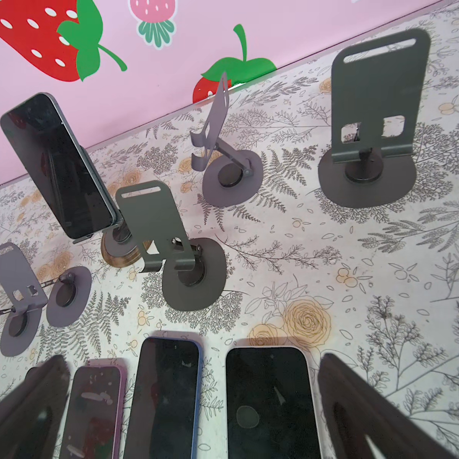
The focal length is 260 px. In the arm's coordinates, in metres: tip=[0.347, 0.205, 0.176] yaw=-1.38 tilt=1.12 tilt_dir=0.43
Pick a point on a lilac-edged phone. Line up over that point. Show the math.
Lilac-edged phone: at (91, 434)
Spot straight below the gripper: (274, 391)
Gap right in the picture ≈ -0.188 m
Gap up in the picture ≈ -0.029 m
Picture right, in the arm's axes = (cos(yaw), sin(yaw)) = (cos(-1.38), sin(-1.38)) = (0.190, -0.982)
Picture up, in the arm's axes = (-sin(yaw), cos(yaw)) = (0.982, 0.190)
Move = gap right × picture right + gap up × picture up = -0.188 × (0.190, -0.982) + (-0.029) × (0.982, 0.190) = (-0.064, 0.179) m
Goal = tip + move = (0.347, 0.205) + (-0.064, 0.179) = (0.283, 0.384) m
Length of the move = √((-0.064)² + 0.179²) = 0.190 m
Already lined up (within 0.02 m)? 0.190 ≥ 0.02, so no
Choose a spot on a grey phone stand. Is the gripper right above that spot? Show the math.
Grey phone stand: at (367, 171)
Spot straight below the gripper: (274, 391)
Gap right in the picture ≈ 0.126 m
Gap up in the picture ≈ 0.173 m
Picture right, in the arm's axes = (cos(yaw), sin(yaw)) = (cos(-1.38), sin(-1.38)) = (0.190, -0.982)
Picture up, in the arm's axes = (-sin(yaw), cos(yaw)) = (0.982, 0.190)
Move = gap right × picture right + gap up × picture up = 0.126 × (0.190, -0.982) + 0.173 × (0.982, 0.190) = (0.194, -0.091) m
Goal = tip + move = (0.347, 0.205) + (0.194, -0.091) = (0.541, 0.114) m
Length of the move = √(0.194² + (-0.091)²) = 0.214 m
Lined up (within 0.02 m)? 0.214 ≥ 0.02, so no
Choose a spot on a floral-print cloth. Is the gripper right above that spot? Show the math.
Floral-print cloth: at (420, 285)
Spot straight below the gripper: (274, 391)
Gap right in the picture ≈ 0.126 m
Gap up in the picture ≈ 0.063 m
Picture right, in the arm's axes = (cos(yaw), sin(yaw)) = (cos(-1.38), sin(-1.38)) = (0.190, -0.982)
Picture up, in the arm's axes = (-sin(yaw), cos(yaw)) = (0.982, 0.190)
Move = gap right × picture right + gap up × picture up = 0.126 × (0.190, -0.982) + 0.063 × (0.982, 0.190) = (0.086, -0.112) m
Goal = tip + move = (0.347, 0.205) + (0.086, -0.112) = (0.433, 0.093) m
Length of the move = √(0.086² + (-0.112)²) = 0.141 m
Lined up (within 0.02 m)? 0.141 ≥ 0.02, so no
